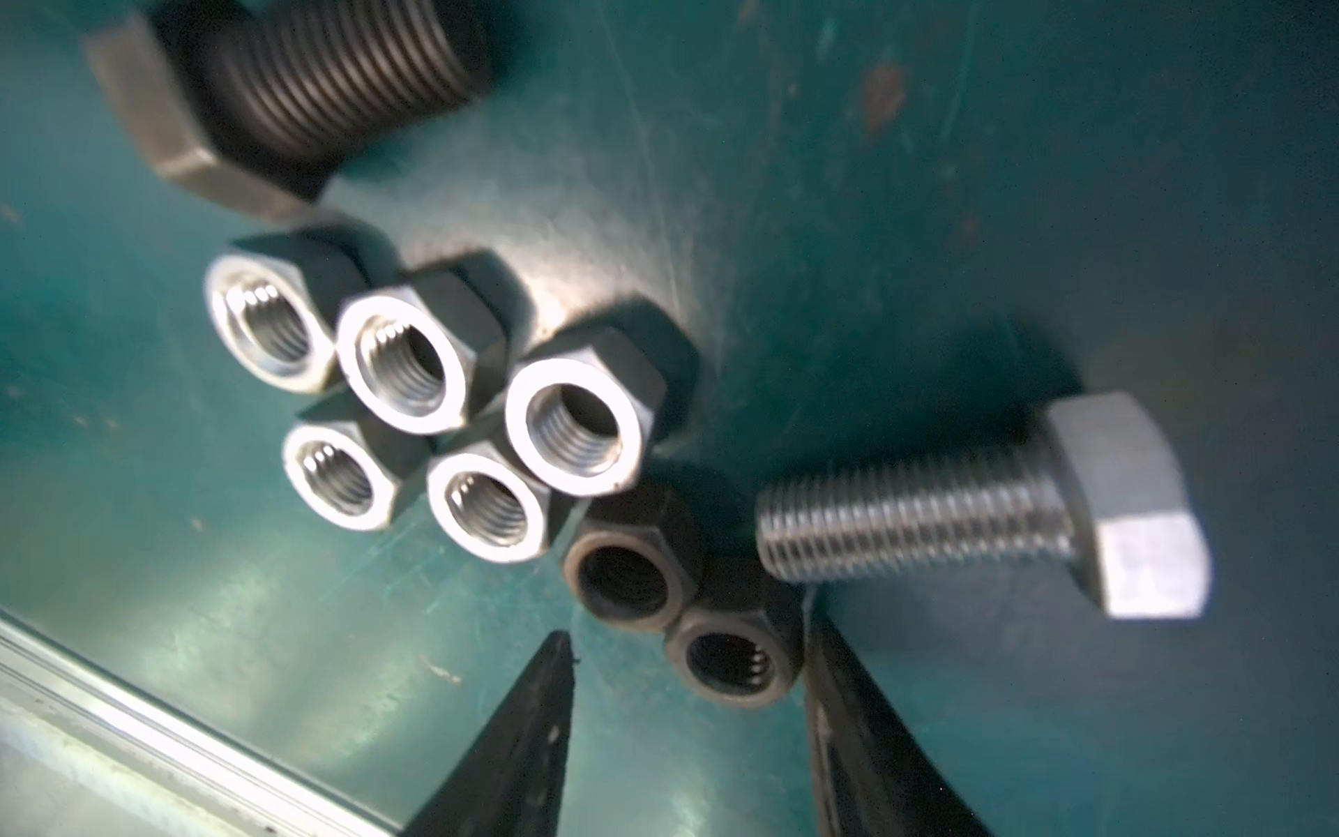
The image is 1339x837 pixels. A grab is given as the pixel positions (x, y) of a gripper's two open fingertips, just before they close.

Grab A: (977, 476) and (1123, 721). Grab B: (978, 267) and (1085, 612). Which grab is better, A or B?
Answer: B

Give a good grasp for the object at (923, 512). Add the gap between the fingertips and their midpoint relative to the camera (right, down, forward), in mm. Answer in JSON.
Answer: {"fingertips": [[885, 374], [939, 582]], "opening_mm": 36, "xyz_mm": [38, 11, 71]}

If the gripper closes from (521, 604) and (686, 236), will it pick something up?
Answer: Yes

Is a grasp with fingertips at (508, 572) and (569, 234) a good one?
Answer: Yes

